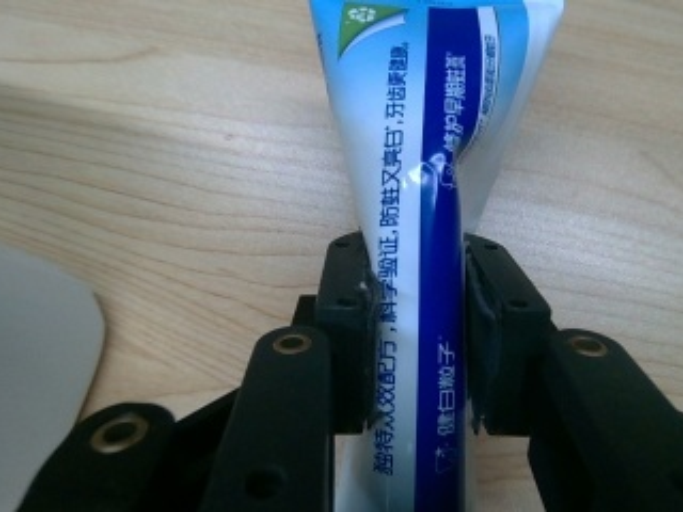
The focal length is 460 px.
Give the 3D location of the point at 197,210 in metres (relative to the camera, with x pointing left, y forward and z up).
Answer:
(0.044, 0.144, 0.014)

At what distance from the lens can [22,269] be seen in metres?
0.145

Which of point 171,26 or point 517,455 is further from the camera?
point 171,26

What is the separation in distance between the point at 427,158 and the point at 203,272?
0.083m

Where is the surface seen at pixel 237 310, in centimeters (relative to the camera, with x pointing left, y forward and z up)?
(2.9, 13.6, -1.6)

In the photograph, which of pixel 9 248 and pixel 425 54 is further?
pixel 9 248

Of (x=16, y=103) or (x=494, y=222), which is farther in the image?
(x=16, y=103)

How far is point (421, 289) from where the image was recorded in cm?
8.5

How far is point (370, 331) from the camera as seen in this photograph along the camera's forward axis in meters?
0.080

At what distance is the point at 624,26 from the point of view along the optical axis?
0.141 metres

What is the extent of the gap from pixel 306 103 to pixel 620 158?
0.097 m

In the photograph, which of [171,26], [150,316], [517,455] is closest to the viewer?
[517,455]

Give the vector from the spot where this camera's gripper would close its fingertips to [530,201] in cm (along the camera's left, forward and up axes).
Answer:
(-3.9, 2.1, 2.5)

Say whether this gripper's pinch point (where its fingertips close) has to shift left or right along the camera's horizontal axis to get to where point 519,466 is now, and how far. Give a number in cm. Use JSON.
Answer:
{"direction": "right", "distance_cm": 2.9}

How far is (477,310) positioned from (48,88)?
159 mm

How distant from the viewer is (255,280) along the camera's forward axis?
137 millimetres

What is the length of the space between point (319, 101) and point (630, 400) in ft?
0.398

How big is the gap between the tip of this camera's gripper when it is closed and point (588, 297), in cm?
5.3

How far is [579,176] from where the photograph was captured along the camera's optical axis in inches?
5.20

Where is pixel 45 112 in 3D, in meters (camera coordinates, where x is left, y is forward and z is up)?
(0.097, 0.159, 0.047)

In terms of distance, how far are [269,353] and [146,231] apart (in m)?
0.090

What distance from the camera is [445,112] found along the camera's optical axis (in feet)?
0.269

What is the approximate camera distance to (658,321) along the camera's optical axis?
0.395 feet

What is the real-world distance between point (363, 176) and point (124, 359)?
3.70 inches

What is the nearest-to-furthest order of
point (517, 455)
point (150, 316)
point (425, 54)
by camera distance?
point (425, 54) → point (517, 455) → point (150, 316)

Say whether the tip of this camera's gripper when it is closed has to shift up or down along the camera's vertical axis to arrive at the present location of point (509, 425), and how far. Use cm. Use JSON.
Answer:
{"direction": "down", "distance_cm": 2.1}

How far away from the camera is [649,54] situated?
138 mm
